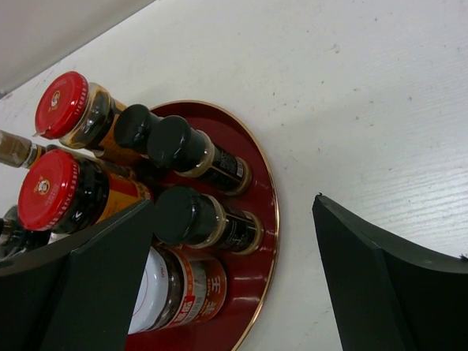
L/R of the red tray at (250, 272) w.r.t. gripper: right
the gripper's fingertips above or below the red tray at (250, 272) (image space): above
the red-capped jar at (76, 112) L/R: left
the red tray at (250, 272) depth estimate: 278 millimeters
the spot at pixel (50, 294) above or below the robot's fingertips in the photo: below
